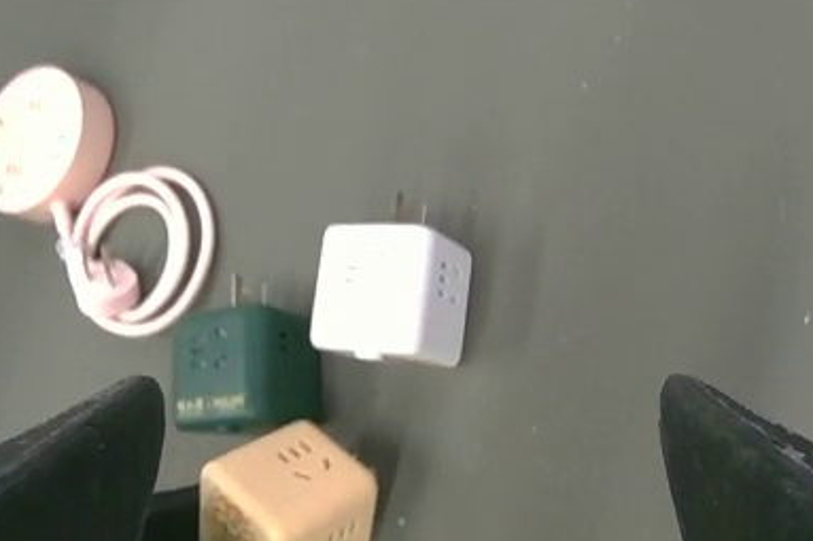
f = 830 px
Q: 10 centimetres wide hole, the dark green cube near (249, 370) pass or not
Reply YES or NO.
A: YES
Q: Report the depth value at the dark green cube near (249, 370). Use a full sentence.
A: Along the camera's viewing axis, the dark green cube near (249, 370) is 39 centimetres out.
